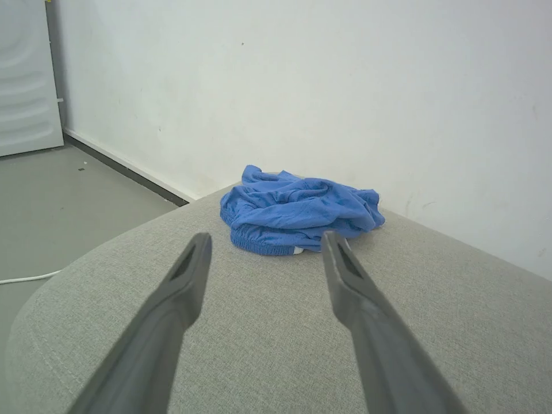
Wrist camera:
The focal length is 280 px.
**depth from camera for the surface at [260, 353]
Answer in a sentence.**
The surface at [260, 353] has a depth from the camera of 23.7 cm.

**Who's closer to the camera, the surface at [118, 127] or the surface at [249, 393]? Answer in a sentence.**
Of the surface at [249, 393] and the surface at [118, 127], the one nearer the lens is the surface at [249, 393].

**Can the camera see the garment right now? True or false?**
True.

